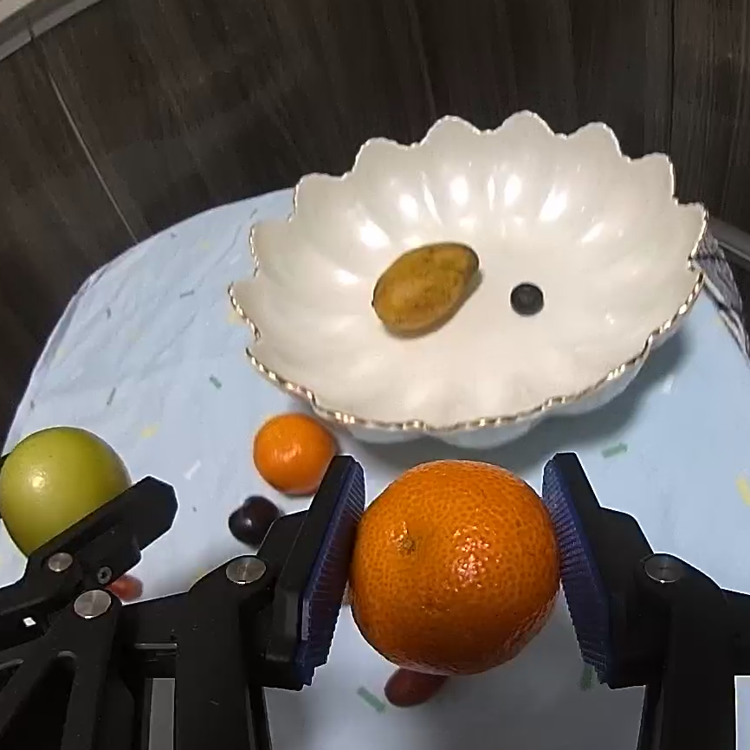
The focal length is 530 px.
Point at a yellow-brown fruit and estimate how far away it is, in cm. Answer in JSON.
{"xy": [425, 286], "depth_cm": 31.5}
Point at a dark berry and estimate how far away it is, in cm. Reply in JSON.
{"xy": [526, 298], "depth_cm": 32.7}
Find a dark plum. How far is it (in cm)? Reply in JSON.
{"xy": [252, 520], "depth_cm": 24.6}
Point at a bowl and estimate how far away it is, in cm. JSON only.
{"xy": [575, 216], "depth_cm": 37.2}
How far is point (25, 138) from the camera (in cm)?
40.2
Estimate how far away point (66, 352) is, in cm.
39.5
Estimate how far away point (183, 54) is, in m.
0.475
